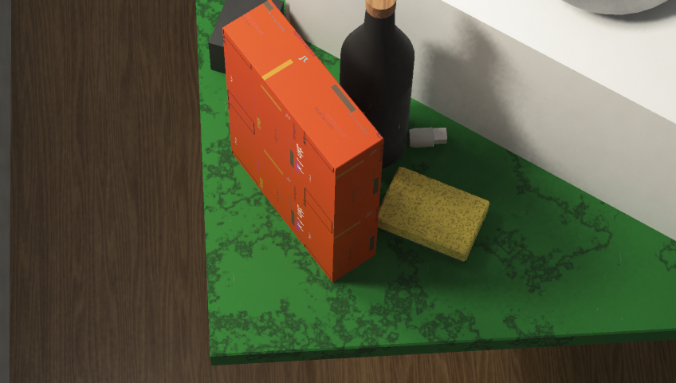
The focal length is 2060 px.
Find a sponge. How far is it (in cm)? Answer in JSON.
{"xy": [432, 215], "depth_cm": 220.0}
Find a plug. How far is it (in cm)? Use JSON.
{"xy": [427, 136], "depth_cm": 225.2}
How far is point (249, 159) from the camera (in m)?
2.207
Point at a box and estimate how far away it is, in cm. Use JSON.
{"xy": [303, 140], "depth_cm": 199.0}
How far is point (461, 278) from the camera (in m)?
2.199
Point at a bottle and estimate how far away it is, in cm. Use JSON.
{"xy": [380, 75], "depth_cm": 207.7}
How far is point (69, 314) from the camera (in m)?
2.978
